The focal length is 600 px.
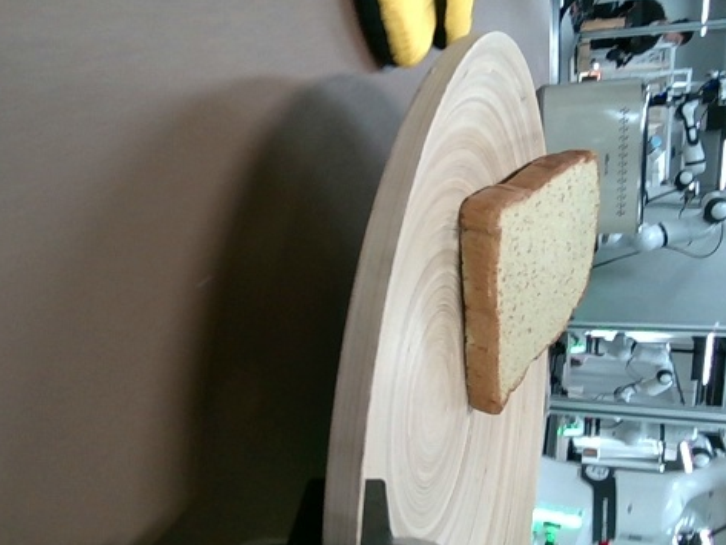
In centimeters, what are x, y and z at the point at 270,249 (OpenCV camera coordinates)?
(-2.7, -0.7, 18.0)

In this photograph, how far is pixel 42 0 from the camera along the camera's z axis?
0.106 m

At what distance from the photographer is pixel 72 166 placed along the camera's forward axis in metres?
0.112

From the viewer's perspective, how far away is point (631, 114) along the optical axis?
37.03 inches

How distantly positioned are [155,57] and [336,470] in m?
0.097

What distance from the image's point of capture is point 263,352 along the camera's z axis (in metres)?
0.176

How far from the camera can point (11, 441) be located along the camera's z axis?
99mm

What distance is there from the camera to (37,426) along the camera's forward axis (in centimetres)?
10.4

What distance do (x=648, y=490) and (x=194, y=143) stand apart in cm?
102.8

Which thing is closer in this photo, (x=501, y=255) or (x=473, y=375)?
(x=501, y=255)

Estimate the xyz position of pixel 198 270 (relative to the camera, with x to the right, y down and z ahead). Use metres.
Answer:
(-0.040, 0.000, 0.148)

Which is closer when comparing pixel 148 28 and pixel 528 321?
pixel 148 28

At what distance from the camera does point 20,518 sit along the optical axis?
10.1cm

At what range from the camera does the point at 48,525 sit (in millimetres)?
106

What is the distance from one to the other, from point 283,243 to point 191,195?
46mm

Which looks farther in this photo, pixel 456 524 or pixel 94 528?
pixel 456 524

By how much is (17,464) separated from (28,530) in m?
0.012
